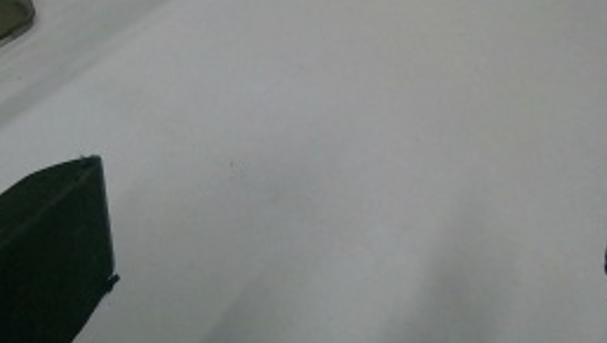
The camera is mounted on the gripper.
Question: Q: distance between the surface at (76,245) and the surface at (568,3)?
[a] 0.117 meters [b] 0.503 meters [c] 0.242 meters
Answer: c

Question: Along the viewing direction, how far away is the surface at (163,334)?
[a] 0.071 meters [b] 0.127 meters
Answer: b

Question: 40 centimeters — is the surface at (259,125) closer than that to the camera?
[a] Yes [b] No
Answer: a

